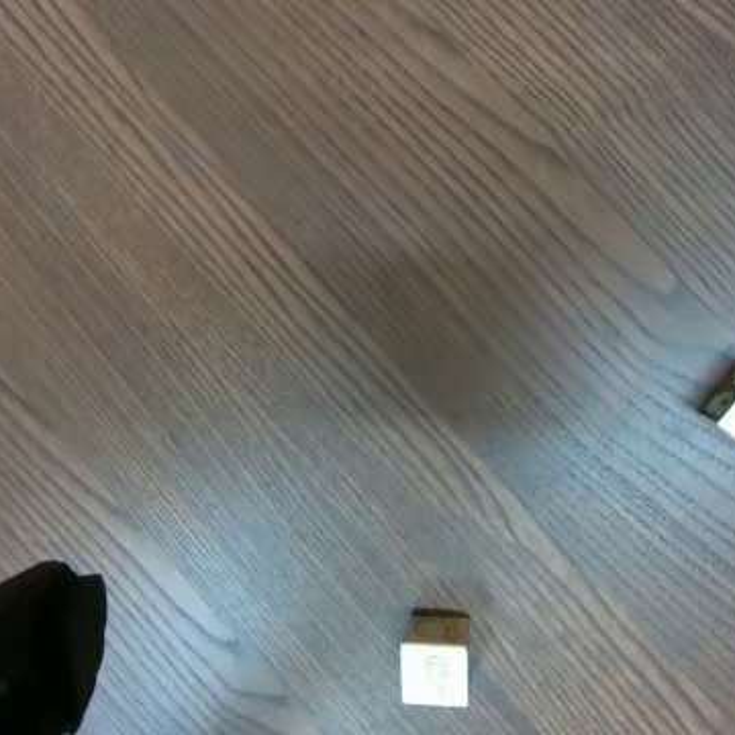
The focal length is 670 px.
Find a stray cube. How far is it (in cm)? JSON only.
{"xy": [433, 650], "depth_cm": 30.1}
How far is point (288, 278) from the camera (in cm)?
32.4
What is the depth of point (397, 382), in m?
0.321
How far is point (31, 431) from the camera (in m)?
0.354
